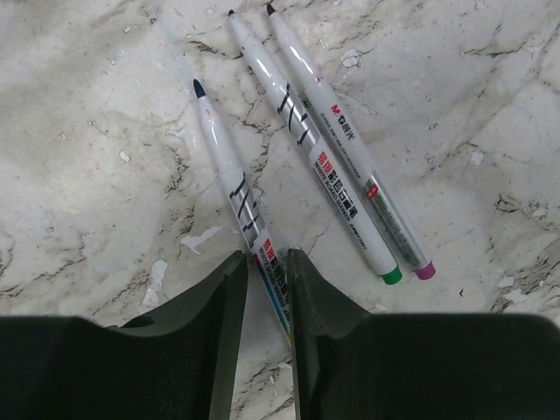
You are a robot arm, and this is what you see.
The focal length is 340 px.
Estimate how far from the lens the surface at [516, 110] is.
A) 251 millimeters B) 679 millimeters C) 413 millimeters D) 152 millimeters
D
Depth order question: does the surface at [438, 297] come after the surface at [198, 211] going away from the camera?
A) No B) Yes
B
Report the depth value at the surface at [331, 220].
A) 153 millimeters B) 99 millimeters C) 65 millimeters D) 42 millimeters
A
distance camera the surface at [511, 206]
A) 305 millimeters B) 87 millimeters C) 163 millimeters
C
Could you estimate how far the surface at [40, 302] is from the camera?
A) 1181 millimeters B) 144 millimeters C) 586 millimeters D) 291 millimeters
B
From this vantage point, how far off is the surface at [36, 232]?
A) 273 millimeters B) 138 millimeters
B
